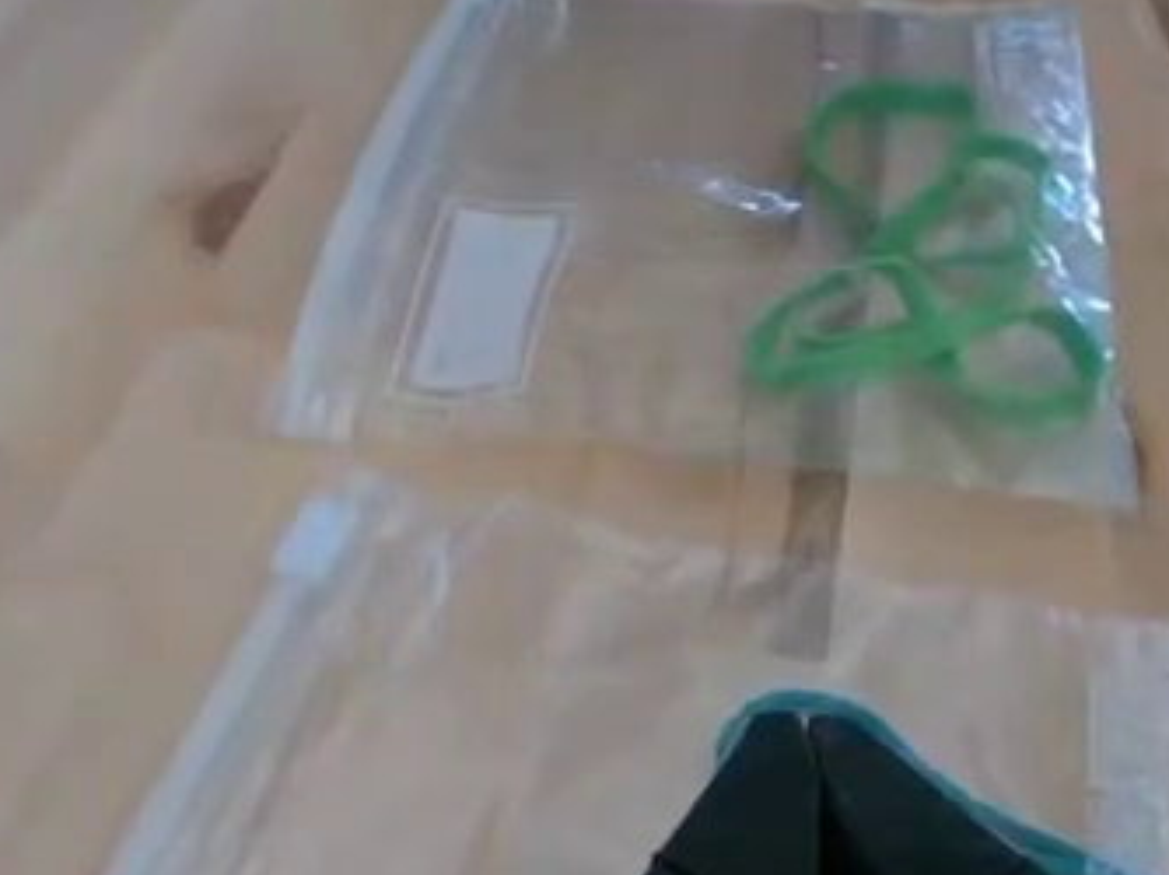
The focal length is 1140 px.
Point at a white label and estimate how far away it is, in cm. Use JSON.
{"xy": [491, 260], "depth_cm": 23.7}
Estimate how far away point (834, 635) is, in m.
0.187
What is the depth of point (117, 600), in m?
0.183
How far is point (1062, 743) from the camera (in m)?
0.177
